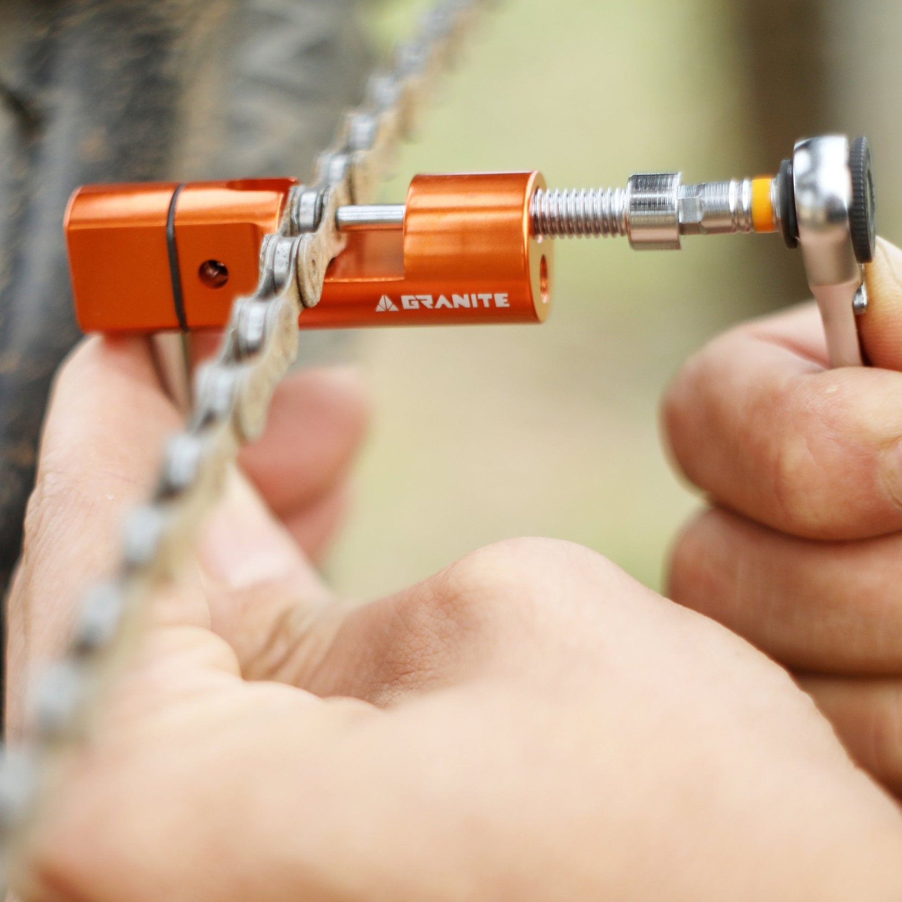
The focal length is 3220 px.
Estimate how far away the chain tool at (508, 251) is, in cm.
35.4
